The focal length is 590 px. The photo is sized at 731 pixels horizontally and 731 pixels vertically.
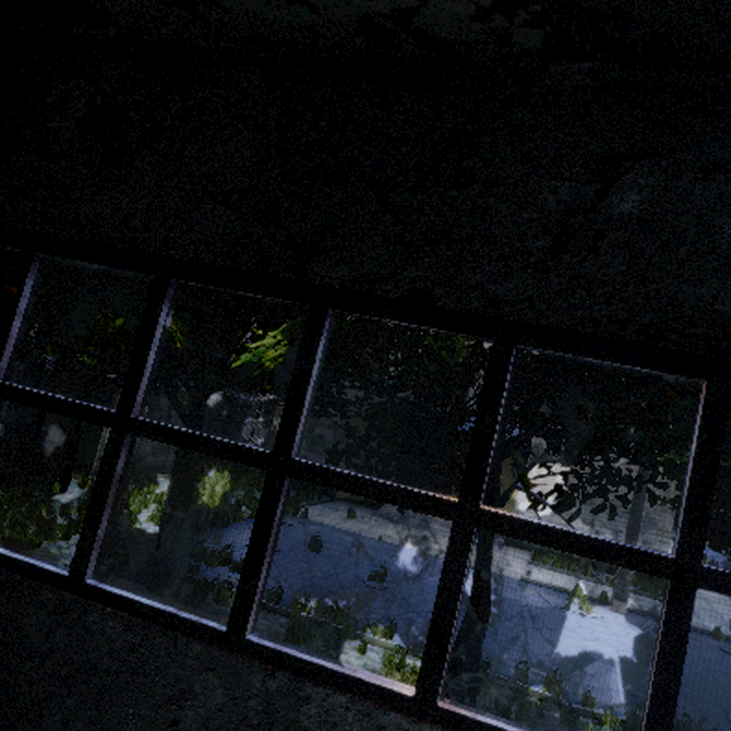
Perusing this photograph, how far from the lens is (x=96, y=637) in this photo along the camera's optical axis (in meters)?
4.36

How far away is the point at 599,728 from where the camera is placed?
9748mm

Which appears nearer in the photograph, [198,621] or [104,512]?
[198,621]

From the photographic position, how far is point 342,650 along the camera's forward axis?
36.5 ft

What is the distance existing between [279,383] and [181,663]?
448 cm

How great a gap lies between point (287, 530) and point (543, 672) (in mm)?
10036

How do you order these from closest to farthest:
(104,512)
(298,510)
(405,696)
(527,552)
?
(405,696), (104,512), (298,510), (527,552)

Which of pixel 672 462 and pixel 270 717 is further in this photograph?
pixel 672 462

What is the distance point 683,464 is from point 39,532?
12824mm

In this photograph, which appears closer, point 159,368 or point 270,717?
point 270,717

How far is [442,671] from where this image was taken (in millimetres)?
3565

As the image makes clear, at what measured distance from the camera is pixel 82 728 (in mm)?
4295

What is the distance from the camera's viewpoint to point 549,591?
60.0 ft

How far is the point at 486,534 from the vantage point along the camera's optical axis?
9.37 m

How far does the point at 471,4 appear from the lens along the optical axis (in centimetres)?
357

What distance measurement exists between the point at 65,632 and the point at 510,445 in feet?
22.6

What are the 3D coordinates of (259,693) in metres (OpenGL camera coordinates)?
(-0.64, -2.07, -3.90)

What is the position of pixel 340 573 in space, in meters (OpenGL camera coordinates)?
(-0.53, -5.51, -16.05)

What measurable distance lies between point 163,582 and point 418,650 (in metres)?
4.85

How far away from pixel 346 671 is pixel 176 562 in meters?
8.23

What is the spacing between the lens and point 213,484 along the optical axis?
78.0 feet

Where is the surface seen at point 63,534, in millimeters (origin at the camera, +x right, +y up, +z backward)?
(-6631, -3779, -14442)

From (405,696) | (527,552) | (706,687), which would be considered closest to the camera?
(405,696)
